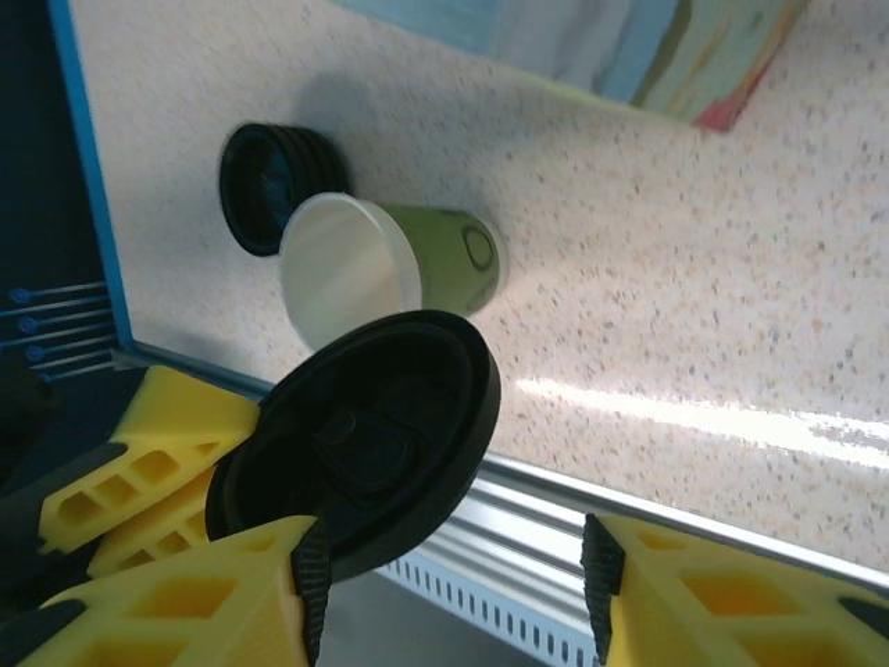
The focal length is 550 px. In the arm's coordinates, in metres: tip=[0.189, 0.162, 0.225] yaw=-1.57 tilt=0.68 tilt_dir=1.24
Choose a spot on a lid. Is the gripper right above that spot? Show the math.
Lid: pixel (368, 441)
Spot straight below the gripper: (726, 316)
Error right in the picture ≈ -0.056 m
Error up in the picture ≈ -0.010 m
Picture right, in the arm's axes = (cos(yaw), sin(yaw)) = (cos(-1.57), sin(-1.57)) = (0.001, -1.000)
Picture up, in the arm's axes = (-sin(yaw), cos(yaw)) = (1.000, 0.001)
Move = error right × picture right + error up × picture up = -0.056 × (0.001, -1.000) + (-0.010) × (1.000, 0.001) = (-0.010, 0.056) m
New position = tip + move = (0.189, 0.162) + (-0.010, 0.056) = (0.179, 0.218) m
Length of the move = √((-0.010)² + 0.056²) = 0.057 m
Lined up (within 0.02 m)? 0.057 ≥ 0.02, so no
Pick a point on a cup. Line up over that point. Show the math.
Cup: pixel (363, 263)
Spot straight below the gripper: (726, 316)
Error right in the picture ≈ -0.186 m
Error up in the picture ≈ 0.020 m
Picture right, in the arm's axes = (cos(yaw), sin(yaw)) = (cos(-1.57), sin(-1.57)) = (0.001, -1.000)
Picture up, in the arm's axes = (-sin(yaw), cos(yaw)) = (1.000, 0.001)
Move = error right × picture right + error up × picture up = -0.186 × (0.001, -1.000) + 0.020 × (1.000, 0.001) = (0.020, 0.186) m
New position = tip + move = (0.189, 0.162) + (0.020, 0.186) = (0.209, 0.348) m
Length of the move = √(0.020² + 0.186²) = 0.187 m
Lined up before moving (within 0.02 m)? 0.187 ≥ 0.02, so no
